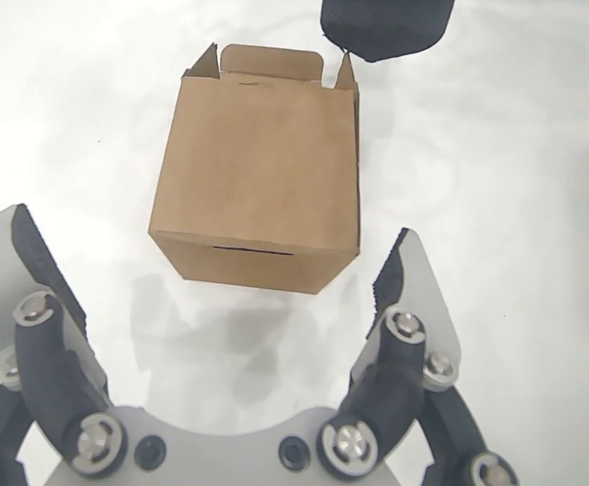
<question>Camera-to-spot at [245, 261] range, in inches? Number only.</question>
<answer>6.1</answer>
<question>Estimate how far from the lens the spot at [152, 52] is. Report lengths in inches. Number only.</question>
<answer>9.8</answer>
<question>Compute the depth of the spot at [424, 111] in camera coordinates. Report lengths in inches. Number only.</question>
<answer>10.3</answer>
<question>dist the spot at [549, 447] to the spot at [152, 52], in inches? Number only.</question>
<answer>14.4</answer>
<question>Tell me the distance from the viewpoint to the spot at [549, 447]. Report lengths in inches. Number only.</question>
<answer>7.8</answer>
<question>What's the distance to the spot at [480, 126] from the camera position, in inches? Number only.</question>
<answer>10.4</answer>
